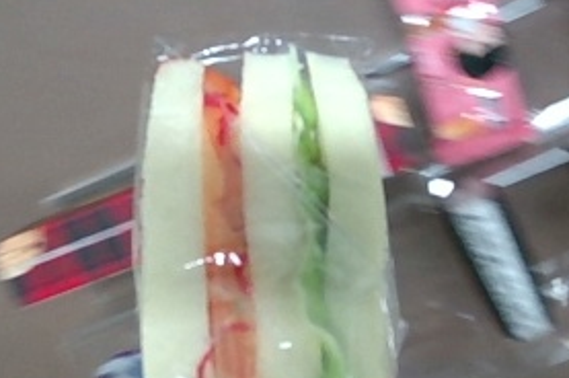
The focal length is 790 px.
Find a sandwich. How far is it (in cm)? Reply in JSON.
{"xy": [263, 227], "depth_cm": 15.5}
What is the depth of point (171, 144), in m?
0.168
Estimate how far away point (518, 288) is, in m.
0.387
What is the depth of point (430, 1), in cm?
44.1
